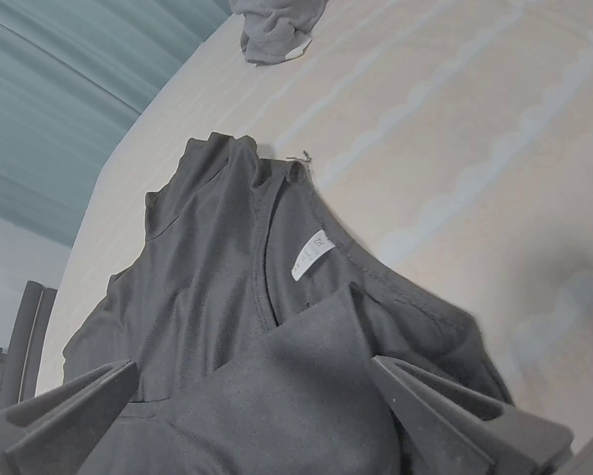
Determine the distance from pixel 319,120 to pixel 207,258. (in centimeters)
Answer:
about 15.6 centimeters
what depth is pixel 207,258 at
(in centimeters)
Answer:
about 20.2 centimeters
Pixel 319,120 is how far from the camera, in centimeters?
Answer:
about 21.9 centimeters
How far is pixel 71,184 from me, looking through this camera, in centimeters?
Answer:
about 141.6 centimeters
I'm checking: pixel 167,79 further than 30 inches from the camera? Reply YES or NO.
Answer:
YES
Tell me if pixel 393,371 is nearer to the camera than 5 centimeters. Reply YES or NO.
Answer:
NO
